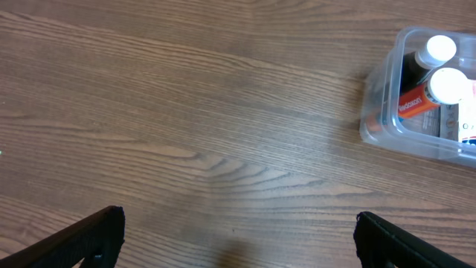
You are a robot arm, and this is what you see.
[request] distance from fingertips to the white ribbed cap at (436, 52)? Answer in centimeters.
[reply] The gap between the jaw tips and the white ribbed cap at (436, 52) is about 28.4 centimeters.
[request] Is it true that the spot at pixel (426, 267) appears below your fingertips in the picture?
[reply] Yes.
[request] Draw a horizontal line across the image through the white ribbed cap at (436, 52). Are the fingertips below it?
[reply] Yes.
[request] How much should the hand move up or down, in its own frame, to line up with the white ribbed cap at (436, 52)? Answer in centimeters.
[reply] The TCP, moving up or down in the end effector's frame to center on the white ribbed cap at (436, 52), needs to go 3.9 centimeters up.
